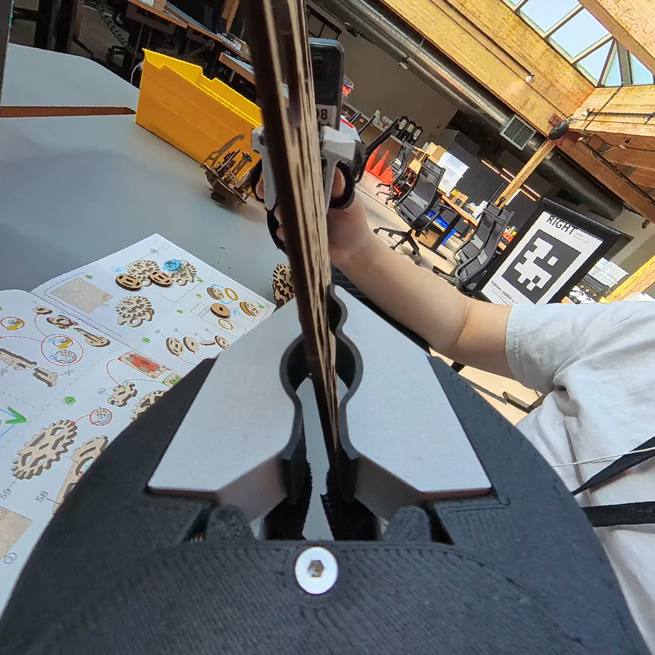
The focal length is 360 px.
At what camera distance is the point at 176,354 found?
0.26 m

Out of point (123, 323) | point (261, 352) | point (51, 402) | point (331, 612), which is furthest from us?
point (123, 323)

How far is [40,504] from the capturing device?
0.15 metres

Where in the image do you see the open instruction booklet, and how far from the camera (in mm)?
(40, 380), 183 mm

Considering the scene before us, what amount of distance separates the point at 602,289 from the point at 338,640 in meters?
5.22

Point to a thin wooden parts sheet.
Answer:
(293, 127)

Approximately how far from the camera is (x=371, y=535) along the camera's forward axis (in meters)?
0.22

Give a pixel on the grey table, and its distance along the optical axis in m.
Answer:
(86,172), 0.381 m

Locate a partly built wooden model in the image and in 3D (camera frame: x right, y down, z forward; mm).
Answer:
(226, 177), at (-143, -212, 503)

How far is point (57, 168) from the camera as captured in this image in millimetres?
357

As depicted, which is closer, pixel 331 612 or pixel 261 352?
pixel 331 612

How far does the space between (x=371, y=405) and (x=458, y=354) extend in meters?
0.45

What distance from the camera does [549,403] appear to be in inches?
16.37

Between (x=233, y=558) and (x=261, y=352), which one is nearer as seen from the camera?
(x=233, y=558)

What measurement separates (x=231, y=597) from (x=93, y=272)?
29.4 centimetres

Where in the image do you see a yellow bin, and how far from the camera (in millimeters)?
(187, 104), 539 millimeters

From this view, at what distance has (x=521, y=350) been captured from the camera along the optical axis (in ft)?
1.45

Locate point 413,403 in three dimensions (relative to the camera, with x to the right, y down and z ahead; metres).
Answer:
(0.020, 0.017, 0.082)

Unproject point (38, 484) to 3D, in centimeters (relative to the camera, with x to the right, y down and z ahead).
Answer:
(-12.6, 6.8, 15.7)

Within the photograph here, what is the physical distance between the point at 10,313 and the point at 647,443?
0.48 metres

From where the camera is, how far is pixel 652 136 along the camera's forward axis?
4.74 meters

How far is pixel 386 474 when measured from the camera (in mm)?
67
